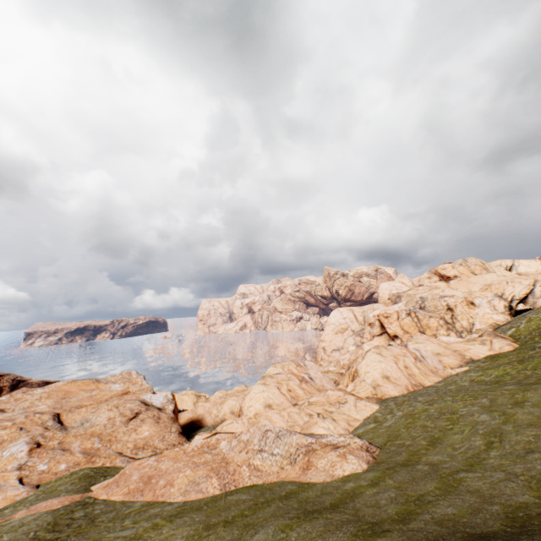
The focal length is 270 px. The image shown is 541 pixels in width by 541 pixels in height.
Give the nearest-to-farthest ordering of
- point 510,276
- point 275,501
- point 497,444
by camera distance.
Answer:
point 275,501, point 497,444, point 510,276

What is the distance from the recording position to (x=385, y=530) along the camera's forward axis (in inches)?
318

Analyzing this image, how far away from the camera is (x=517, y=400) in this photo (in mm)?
18531

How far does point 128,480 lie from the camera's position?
58.0 feet

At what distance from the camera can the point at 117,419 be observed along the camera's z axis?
31.5 meters

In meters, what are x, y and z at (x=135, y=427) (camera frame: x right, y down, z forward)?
(-15.34, 17.84, 30.78)

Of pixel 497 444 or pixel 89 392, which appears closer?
pixel 497 444

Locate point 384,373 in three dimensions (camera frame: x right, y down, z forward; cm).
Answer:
(1416, 1279, 3369)

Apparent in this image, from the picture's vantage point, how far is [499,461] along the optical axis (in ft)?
40.9

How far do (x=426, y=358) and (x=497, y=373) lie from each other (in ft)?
33.9

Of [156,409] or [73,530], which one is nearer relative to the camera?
[73,530]

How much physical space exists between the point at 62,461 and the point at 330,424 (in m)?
23.5

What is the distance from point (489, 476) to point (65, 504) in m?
22.7

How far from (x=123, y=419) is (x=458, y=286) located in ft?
286

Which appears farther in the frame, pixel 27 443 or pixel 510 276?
pixel 510 276

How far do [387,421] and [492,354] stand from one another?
1347 inches

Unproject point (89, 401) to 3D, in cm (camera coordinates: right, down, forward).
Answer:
(-2635, 1898, 3931)

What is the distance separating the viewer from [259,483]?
15.7 metres

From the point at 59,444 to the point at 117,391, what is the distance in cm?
1560

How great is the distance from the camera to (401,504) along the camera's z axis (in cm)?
997

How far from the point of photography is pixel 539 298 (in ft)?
208

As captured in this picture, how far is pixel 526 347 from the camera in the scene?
40.9 meters

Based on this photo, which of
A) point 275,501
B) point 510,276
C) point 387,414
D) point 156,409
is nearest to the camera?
point 275,501
